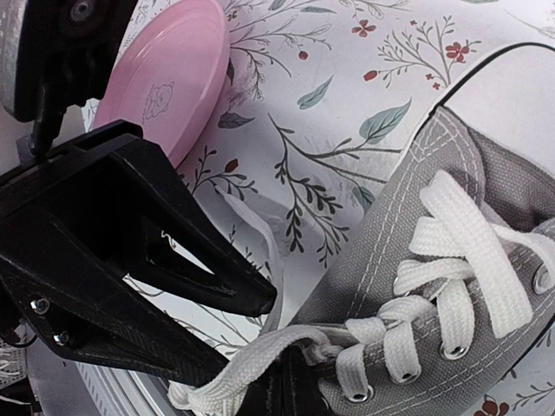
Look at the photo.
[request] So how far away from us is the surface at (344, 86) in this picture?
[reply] 152 millimetres
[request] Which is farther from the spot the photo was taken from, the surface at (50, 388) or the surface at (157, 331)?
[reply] The surface at (50, 388)
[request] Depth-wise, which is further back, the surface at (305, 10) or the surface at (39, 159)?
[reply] The surface at (305, 10)
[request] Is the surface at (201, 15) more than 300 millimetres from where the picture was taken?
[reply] No
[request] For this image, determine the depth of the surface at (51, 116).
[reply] 63 millimetres
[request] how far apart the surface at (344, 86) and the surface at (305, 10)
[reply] 77 millimetres
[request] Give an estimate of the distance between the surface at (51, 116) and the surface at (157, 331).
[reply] 66 millimetres
